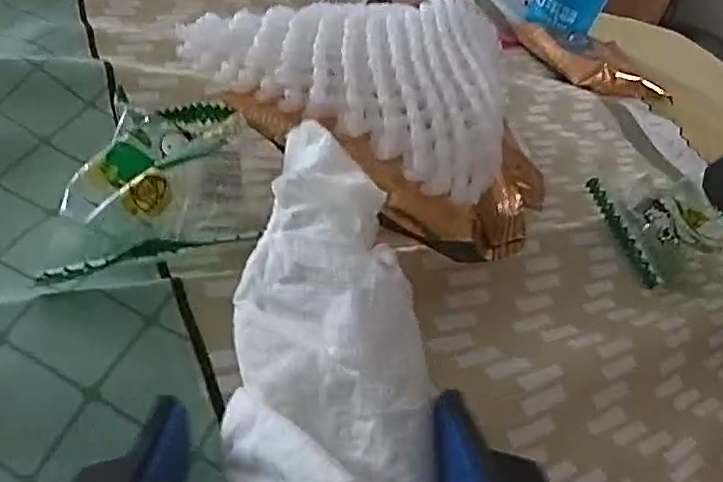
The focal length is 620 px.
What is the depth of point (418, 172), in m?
0.157
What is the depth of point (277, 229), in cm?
12.8
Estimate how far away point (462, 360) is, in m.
0.163
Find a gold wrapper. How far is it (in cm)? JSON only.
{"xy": [603, 72], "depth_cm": 34.4}
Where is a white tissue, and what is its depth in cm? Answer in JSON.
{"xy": [325, 419], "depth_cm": 10.8}
